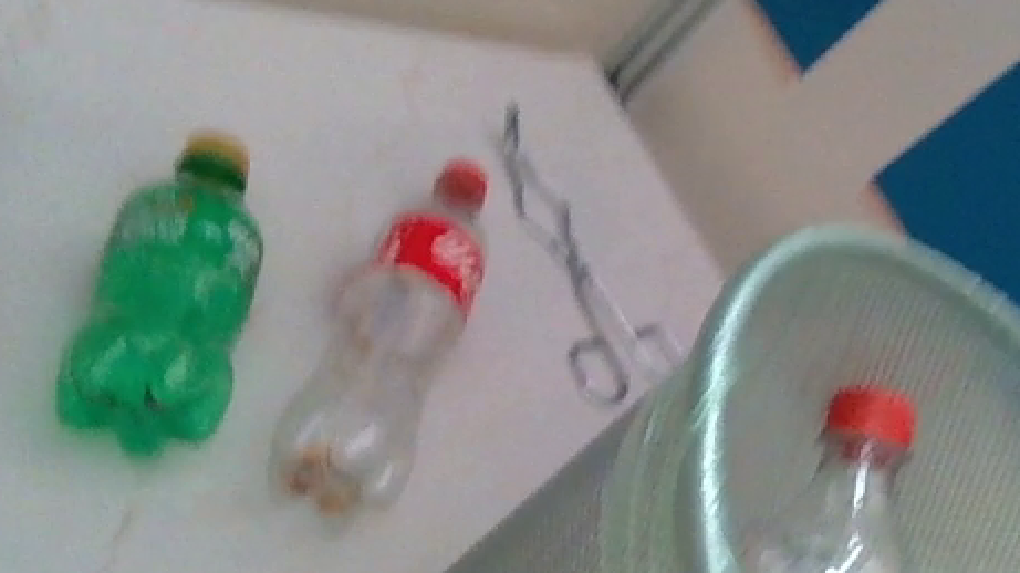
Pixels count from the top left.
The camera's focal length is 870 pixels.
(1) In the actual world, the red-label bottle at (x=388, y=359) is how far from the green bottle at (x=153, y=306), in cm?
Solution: Around 10.2 cm
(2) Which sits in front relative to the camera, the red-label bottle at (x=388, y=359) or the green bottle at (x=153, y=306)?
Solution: The green bottle
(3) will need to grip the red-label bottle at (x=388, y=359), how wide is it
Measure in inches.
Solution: Around 2.3 in
